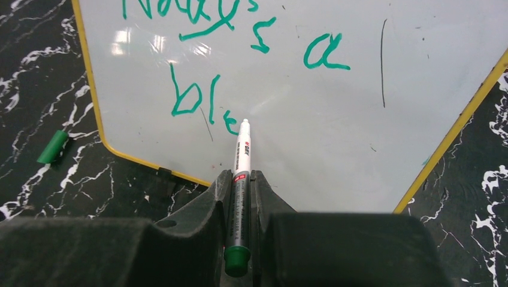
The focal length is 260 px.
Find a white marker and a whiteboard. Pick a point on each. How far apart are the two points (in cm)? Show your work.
White marker: pixel (237, 251), depth ≈ 9.4 cm
Whiteboard: pixel (274, 65), depth ≈ 18.2 cm
Difference in the image plane ≈ 9.7 cm
Depth difference = 18.2 - 9.4 = 8.8 cm
Distance = √(difference in the image plane² + depth difference²) = √(9.7² + 8.8²) = 13.1 cm
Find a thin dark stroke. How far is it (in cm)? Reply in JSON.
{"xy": [200, 107], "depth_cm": 21.9}
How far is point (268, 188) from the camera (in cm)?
11.1
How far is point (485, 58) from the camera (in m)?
0.146
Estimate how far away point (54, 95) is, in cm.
33.8
